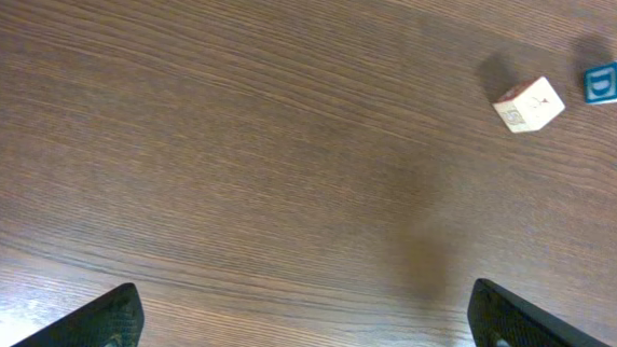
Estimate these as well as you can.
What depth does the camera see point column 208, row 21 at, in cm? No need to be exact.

27 centimeters

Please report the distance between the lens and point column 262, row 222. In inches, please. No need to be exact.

11 inches

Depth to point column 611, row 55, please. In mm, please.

305 millimeters

